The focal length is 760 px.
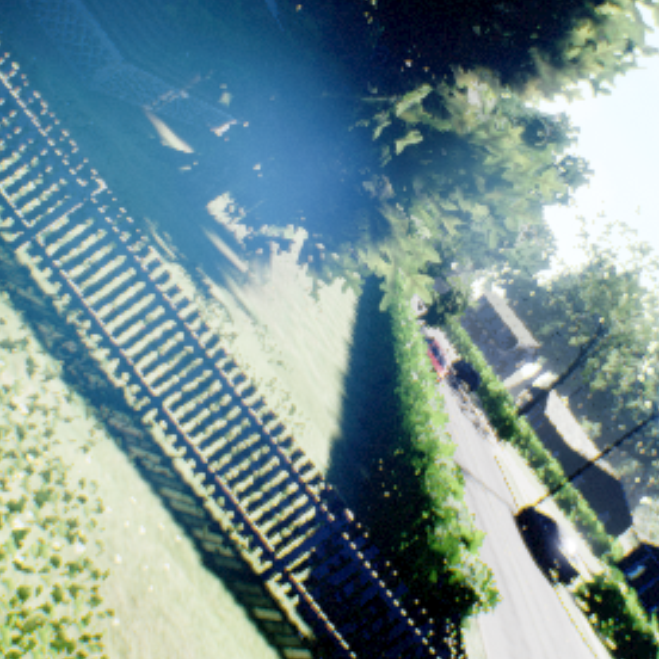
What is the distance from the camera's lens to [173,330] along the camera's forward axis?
963 cm

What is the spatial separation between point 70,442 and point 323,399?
10722mm

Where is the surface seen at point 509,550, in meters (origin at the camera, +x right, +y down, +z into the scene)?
(6.81, 7.93, 29.46)

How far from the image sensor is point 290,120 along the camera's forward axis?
16708 millimetres

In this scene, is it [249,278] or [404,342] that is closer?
[249,278]

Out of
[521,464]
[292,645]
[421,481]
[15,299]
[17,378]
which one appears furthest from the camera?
[521,464]

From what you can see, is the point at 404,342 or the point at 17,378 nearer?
the point at 17,378

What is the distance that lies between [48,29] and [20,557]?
14207mm

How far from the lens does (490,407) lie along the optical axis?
227 feet

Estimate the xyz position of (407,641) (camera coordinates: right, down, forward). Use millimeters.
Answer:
(1024, 3744, 10157)

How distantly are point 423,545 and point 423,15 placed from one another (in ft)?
36.8

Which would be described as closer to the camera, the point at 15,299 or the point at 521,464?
the point at 15,299

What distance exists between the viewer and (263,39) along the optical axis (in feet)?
59.6

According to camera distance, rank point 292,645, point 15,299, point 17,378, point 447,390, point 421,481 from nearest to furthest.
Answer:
point 17,378, point 15,299, point 292,645, point 421,481, point 447,390

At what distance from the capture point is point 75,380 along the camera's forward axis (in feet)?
29.0

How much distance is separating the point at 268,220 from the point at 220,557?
25.5ft

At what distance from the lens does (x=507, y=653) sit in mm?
18953

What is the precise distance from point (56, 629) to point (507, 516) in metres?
31.3

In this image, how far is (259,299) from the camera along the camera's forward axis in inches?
753

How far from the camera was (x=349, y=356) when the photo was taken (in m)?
25.4

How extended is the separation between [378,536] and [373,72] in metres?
10.6

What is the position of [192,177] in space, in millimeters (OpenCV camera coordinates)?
(-3351, -3867, 19033)

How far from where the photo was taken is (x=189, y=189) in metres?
19.0
